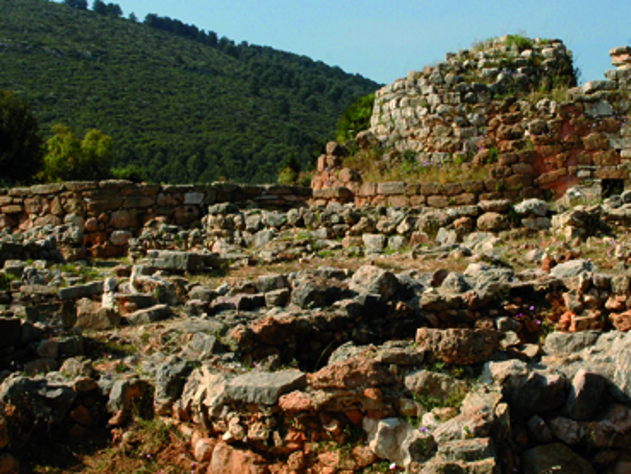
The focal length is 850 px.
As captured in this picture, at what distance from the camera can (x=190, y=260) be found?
1013 cm

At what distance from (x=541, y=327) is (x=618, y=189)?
8.37m

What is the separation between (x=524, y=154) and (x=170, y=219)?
5.78 metres

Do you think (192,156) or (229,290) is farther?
(192,156)

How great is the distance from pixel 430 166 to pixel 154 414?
946cm

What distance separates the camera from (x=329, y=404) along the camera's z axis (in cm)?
445

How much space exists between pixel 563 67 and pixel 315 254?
21.7 feet

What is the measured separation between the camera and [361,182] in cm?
1436

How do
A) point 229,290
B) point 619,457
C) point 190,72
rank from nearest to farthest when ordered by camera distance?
1. point 619,457
2. point 229,290
3. point 190,72

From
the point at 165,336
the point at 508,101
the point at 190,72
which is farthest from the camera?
the point at 190,72

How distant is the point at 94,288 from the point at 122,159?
3948cm

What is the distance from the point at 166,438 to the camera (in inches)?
204

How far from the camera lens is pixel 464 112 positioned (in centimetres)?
1425

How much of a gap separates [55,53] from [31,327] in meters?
62.5

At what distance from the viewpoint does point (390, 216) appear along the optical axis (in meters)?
12.2

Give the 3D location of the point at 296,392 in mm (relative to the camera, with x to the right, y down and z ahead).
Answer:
(-94, 816, 4522)

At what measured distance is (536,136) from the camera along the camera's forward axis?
1362 cm

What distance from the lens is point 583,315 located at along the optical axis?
20.7 feet

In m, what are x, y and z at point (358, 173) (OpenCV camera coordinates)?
(0.74, -1.10, 14.58)

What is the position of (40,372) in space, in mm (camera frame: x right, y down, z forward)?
(-1950, 955, 6272)

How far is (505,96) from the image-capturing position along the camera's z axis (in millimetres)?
14349

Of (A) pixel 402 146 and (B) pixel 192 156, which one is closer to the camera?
(A) pixel 402 146

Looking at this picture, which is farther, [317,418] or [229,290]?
[229,290]
